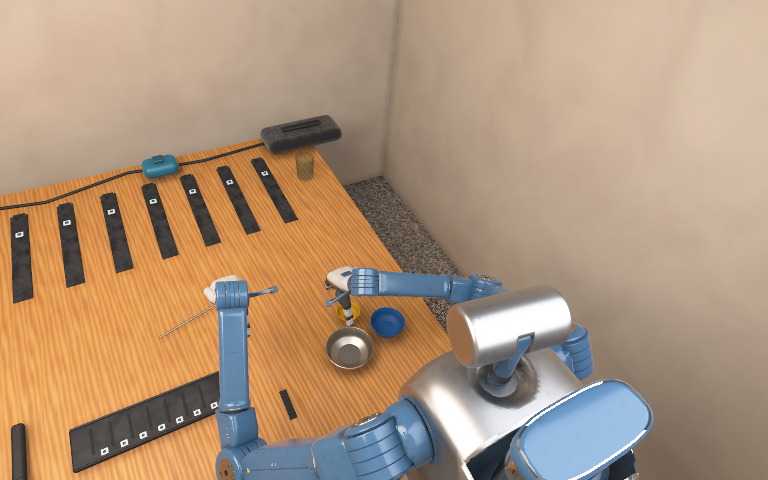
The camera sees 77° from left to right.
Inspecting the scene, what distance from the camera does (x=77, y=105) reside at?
228.5 cm

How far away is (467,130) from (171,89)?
5.026 feet

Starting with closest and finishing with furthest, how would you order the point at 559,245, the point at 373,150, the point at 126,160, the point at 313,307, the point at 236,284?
the point at 236,284 < the point at 313,307 < the point at 559,245 < the point at 126,160 < the point at 373,150

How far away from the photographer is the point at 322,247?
2.103m

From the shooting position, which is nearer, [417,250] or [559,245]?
[559,245]

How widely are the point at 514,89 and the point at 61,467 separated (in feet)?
7.047

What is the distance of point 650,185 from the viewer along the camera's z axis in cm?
167.5

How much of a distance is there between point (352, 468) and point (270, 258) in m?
1.236

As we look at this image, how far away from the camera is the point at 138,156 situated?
8.536 ft

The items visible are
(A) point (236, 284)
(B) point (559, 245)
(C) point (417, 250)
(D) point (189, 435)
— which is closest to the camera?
(A) point (236, 284)

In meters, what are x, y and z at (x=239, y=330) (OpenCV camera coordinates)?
(-0.372, 0.233, 1.236)

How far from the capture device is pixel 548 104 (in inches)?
77.77

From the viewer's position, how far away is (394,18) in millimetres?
2785

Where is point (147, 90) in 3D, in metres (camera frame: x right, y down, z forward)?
(-1.177, -0.744, 2.393)

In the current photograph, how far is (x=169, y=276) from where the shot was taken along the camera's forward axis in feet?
6.331

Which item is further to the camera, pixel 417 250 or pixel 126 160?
pixel 417 250

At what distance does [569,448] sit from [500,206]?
5.975 feet

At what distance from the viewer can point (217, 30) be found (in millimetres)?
2361

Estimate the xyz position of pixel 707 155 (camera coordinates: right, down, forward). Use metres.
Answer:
(0.992, -0.259, 1.474)

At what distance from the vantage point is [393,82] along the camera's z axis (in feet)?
10.033

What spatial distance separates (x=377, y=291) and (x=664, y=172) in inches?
41.61

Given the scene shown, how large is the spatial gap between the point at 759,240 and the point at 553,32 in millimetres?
1015
